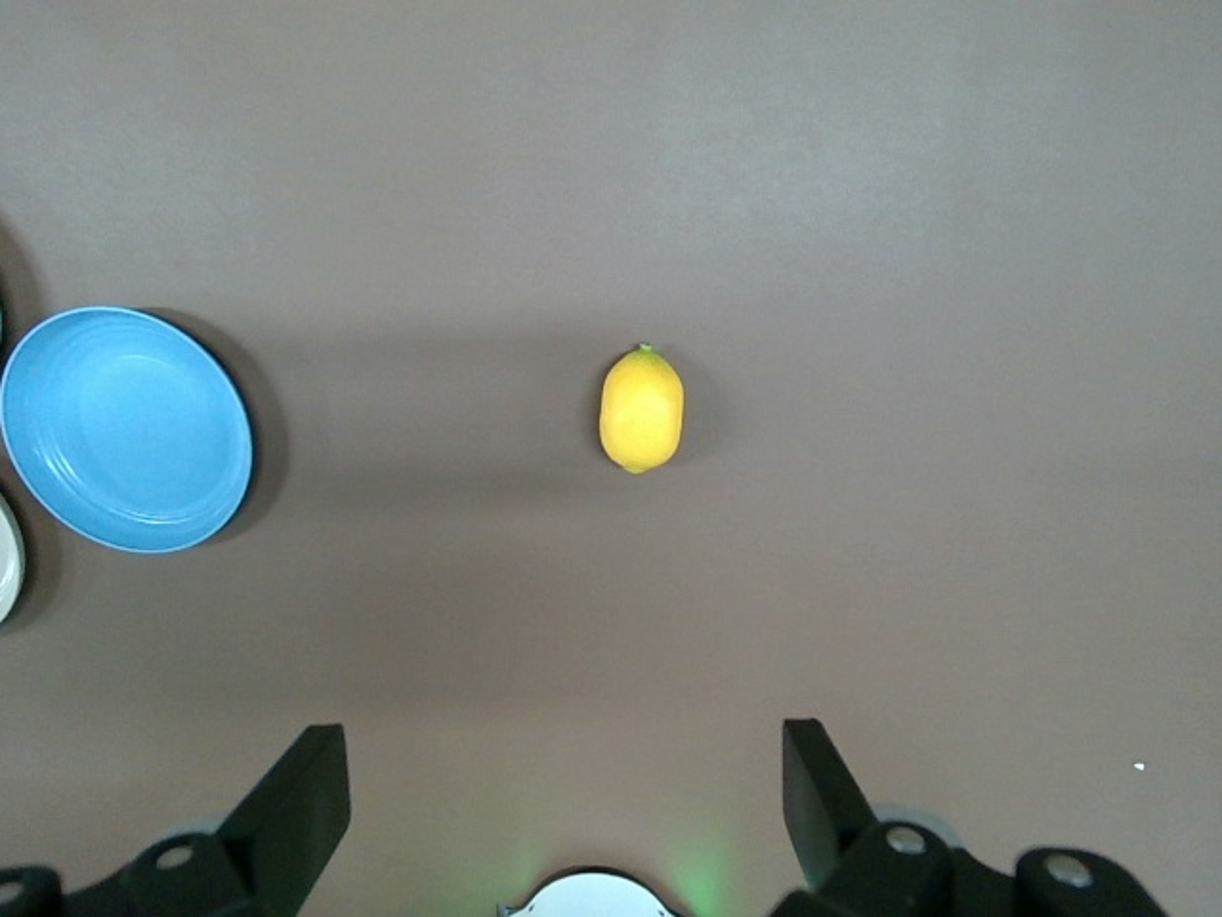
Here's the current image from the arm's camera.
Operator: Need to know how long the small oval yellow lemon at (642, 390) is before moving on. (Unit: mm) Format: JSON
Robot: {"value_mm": 92}
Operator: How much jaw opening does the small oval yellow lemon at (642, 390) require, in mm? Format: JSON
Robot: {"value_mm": 56}
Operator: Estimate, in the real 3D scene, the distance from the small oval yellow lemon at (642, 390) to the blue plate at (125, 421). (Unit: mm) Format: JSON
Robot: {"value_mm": 419}
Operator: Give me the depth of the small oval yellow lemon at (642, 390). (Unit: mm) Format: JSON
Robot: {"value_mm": 512}
